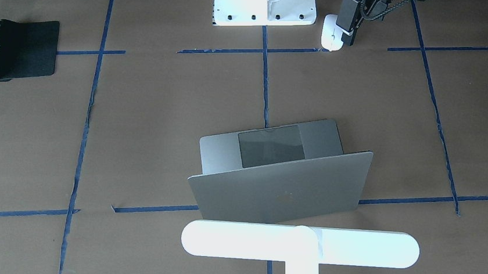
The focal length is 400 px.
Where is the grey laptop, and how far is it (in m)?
(294, 172), 0.665 m
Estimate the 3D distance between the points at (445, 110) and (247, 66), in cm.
48.5
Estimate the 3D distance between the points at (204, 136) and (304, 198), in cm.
28.8
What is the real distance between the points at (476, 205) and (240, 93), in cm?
58.0
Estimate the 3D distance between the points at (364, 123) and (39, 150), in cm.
71.6
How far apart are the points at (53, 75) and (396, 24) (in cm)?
86.0
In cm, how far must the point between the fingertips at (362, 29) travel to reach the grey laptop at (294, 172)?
27.7
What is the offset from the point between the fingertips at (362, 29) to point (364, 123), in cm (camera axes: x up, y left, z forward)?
-14.6, -4.3, 22.5
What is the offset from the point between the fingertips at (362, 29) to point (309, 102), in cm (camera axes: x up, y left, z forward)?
-9.4, 8.4, 24.3
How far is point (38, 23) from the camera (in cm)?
100.3
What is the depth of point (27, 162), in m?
0.850
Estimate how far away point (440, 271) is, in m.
0.793
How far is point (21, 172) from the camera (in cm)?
84.5
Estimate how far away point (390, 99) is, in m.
0.960
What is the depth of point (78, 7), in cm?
102.3
